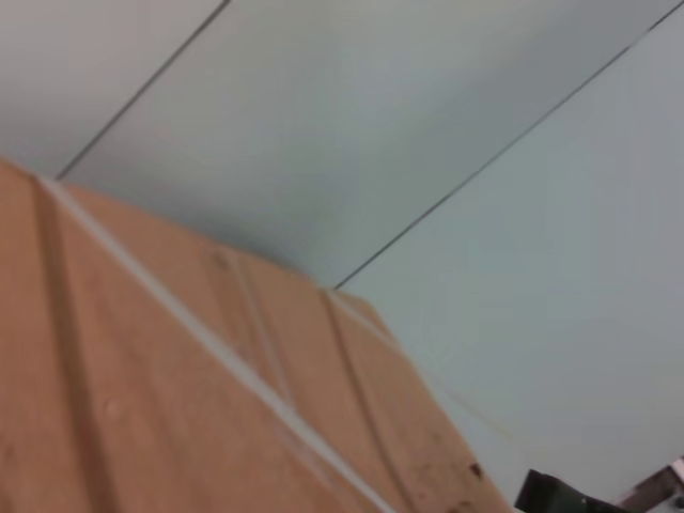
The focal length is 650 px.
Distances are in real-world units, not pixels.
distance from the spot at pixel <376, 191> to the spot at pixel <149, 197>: 25.4 cm
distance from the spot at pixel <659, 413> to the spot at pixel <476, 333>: 20.1 cm
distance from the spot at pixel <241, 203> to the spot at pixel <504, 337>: 33.3 cm
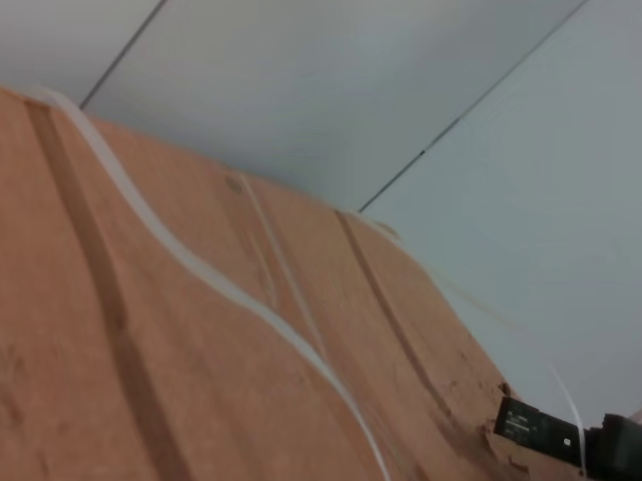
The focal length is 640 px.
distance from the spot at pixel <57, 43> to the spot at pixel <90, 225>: 26.2 cm
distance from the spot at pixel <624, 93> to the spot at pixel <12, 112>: 59.7 cm
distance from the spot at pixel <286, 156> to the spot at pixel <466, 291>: 26.5 cm
